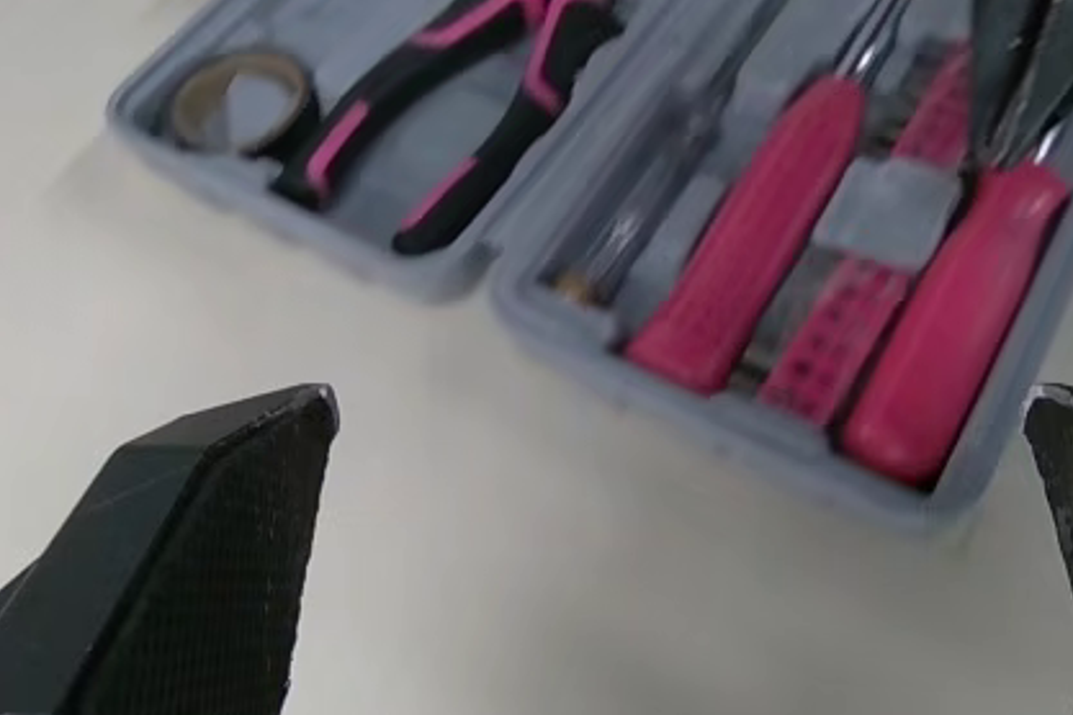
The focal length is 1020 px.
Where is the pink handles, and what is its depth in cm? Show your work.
Pixel: (765, 243)
Endpoints: (722, 207), (795, 254)
Size in the image = √((795 - 722)² + (254 - 207)²) = 87 px
Real size ≈ 2.1 cm
Depth = focal length · real size / size in the image = 1020 · 2.1 / 87 = 24.6 cm
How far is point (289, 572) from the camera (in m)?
0.087
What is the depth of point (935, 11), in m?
0.281
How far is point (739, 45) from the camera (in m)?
0.282
